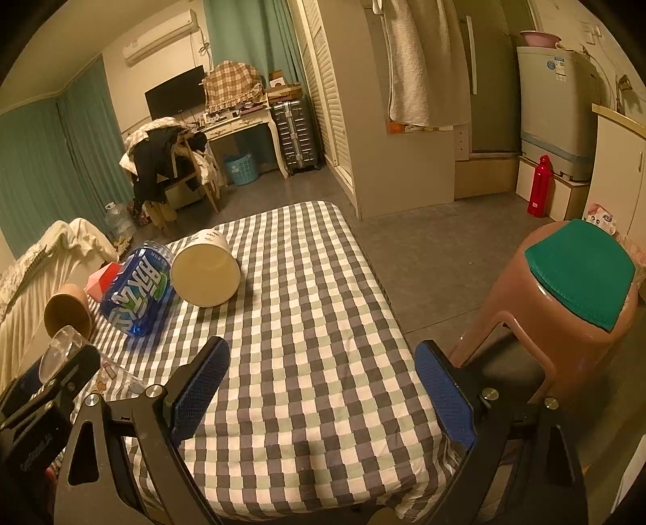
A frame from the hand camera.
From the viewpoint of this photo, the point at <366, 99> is 0.93 m away.
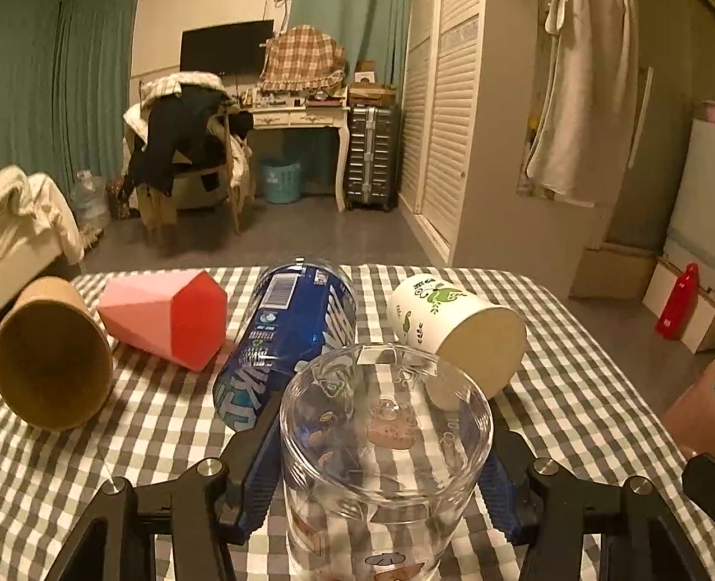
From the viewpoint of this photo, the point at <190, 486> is 0.06 m away.
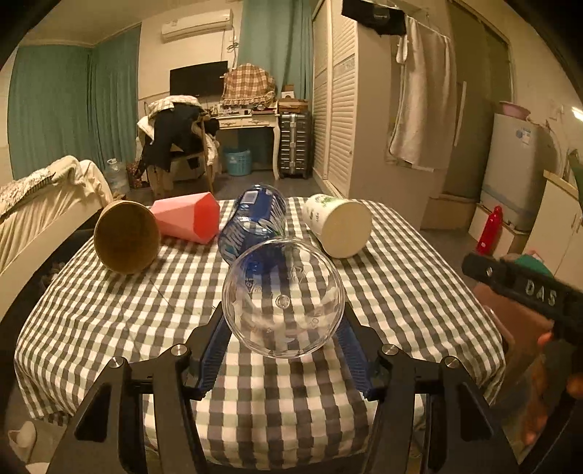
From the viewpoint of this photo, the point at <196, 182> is 2.20 m away.
